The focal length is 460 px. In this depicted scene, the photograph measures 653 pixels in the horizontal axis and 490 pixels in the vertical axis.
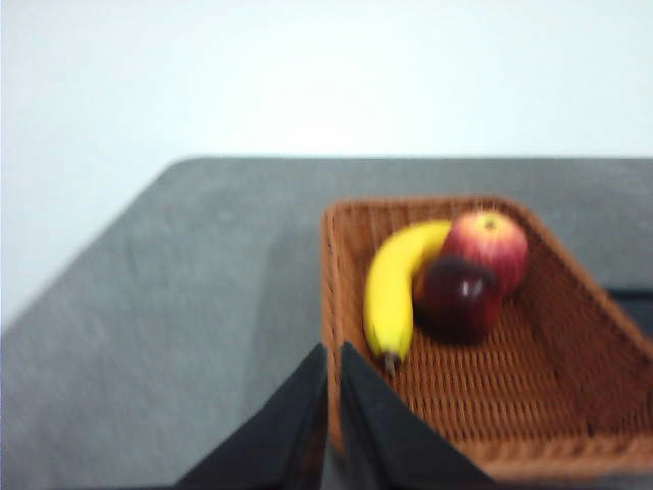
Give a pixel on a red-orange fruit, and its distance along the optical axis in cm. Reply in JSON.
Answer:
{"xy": [489, 248], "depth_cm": 36.6}

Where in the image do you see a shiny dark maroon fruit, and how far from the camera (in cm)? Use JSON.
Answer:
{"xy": [459, 298], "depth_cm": 33.0}

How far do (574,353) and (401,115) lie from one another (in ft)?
1.64

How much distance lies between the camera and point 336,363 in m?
0.27

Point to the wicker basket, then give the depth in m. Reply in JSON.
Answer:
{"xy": [571, 338], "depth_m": 0.329}

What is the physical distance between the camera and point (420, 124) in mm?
739

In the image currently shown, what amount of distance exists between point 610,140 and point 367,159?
0.39 metres

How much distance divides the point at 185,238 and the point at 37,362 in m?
0.20

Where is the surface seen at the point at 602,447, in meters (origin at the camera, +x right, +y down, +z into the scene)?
(0.127, 0.096, 0.221)

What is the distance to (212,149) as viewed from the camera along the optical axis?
76.3cm

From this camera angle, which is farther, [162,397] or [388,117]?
[388,117]

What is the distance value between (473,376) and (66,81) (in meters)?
0.71

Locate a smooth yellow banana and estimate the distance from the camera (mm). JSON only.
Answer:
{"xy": [393, 287], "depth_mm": 355}

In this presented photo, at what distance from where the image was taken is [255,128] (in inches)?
29.36

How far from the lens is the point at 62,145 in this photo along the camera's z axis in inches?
29.48

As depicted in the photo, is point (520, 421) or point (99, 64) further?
point (99, 64)

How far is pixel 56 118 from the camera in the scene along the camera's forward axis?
2.386 ft

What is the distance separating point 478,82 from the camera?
0.70 metres

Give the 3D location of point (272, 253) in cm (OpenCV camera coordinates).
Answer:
(-6.6, 0.9, 49.8)

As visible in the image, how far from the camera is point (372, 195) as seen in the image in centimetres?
63.2

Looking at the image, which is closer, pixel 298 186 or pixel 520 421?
pixel 520 421
